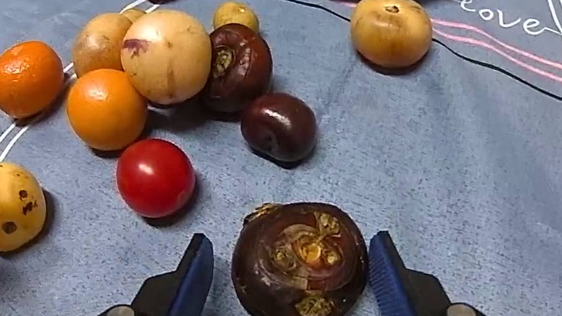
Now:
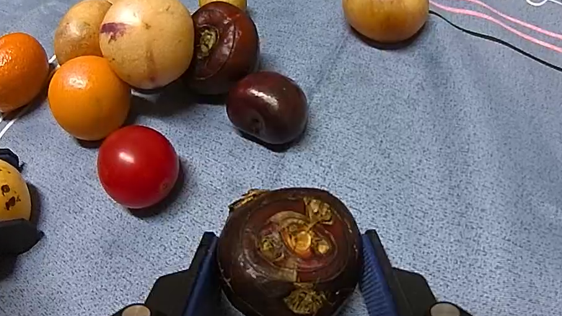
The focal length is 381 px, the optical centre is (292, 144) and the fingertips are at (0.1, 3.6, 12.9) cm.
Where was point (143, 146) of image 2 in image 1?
[161, 159]
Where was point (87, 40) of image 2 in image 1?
[105, 54]
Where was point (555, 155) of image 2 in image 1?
[548, 177]
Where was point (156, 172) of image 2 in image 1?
[174, 184]
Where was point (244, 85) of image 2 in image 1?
[258, 105]
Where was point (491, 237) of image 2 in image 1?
[486, 252]
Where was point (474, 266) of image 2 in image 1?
[470, 278]
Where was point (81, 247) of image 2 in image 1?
[97, 252]
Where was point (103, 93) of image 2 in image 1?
[123, 106]
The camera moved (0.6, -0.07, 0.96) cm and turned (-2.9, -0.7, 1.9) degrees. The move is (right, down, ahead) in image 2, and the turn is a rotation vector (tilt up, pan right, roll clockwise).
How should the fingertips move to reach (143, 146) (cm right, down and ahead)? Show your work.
In image 1: (161, 159)
Lens distortion: too large to triangulate
Depth ≈ 12.6 cm
Right of the camera ≈ -5.2 cm
Down from the camera ≈ 0.1 cm
From the fingertips = (right, down, depth) - fingertips = (-5.2, 0.1, 12.6) - (0.1, 3.6, 12.9) = (-5.3, -3.5, -0.3) cm
If I closed now, would that point be between the fingertips? no
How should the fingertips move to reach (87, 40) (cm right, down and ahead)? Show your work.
In image 1: (105, 54)
Lens distortion: too large to triangulate
Depth ≈ 15.7 cm
Right of the camera ≈ -9.7 cm
Down from the camera ≈ -4.9 cm
From the fingertips = (right, down, depth) - fingertips = (-9.7, -4.9, 15.7) - (0.1, 3.6, 12.9) = (-9.8, -8.5, 2.8) cm
If I closed now, would that point be between the fingertips? no
